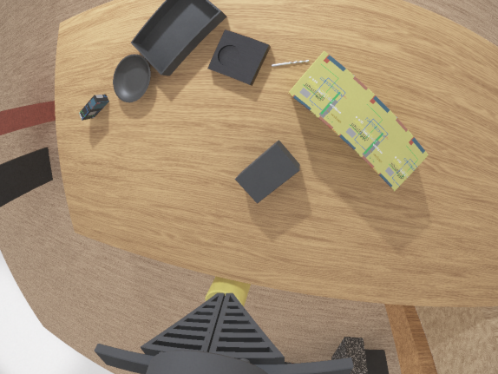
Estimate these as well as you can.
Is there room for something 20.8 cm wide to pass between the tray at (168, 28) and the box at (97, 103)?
No
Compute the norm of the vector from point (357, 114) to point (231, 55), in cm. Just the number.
20.3
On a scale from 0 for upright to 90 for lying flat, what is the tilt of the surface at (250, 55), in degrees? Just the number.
90
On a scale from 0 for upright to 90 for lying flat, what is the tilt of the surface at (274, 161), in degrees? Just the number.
90
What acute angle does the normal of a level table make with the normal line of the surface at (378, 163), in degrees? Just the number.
0
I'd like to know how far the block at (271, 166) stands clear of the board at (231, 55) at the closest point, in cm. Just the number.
9.3
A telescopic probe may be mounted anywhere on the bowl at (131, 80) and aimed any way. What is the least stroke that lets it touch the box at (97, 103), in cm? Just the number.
3.6
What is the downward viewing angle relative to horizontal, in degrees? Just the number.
67
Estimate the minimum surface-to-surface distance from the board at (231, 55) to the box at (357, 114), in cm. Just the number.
5.8
